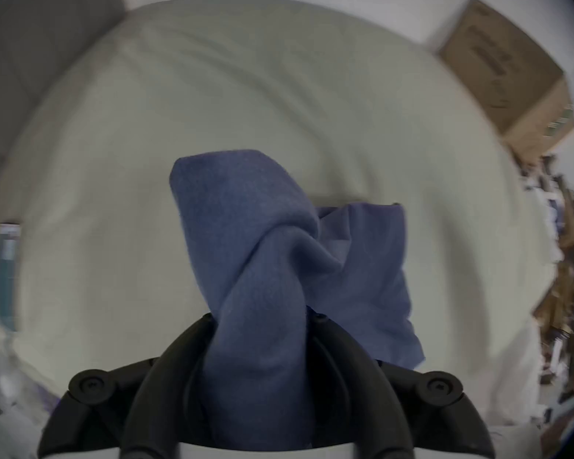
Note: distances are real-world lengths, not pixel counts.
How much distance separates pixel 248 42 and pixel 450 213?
455mm

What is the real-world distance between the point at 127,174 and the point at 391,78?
0.497m

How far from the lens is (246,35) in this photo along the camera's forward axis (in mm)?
299

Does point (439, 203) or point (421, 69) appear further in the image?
point (421, 69)

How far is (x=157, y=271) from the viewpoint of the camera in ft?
0.550

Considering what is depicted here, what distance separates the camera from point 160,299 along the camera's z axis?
0.162m

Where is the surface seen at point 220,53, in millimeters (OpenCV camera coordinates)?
(-110, -308, 266)

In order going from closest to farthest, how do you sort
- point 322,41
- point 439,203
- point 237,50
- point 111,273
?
point 111,273
point 439,203
point 237,50
point 322,41

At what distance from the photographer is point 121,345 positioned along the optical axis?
0.140 metres

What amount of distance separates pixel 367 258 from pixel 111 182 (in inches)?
11.30

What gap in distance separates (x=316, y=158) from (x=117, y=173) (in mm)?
236

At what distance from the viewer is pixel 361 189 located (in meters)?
0.226

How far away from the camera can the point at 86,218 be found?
16.4 centimetres

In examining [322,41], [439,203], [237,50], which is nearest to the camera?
[439,203]

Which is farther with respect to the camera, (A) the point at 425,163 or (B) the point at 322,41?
(B) the point at 322,41

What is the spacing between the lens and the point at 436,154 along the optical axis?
0.275 meters

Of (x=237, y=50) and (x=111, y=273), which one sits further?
(x=237, y=50)

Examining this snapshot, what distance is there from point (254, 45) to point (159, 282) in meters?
0.419

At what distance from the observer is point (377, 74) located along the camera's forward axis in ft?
1.046

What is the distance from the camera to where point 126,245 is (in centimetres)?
16.8

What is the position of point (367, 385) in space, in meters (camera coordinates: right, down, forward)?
(0.025, 0.047, 0.049)

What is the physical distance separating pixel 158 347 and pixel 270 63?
0.415 meters

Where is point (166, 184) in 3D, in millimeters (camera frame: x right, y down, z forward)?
(-126, -47, 191)
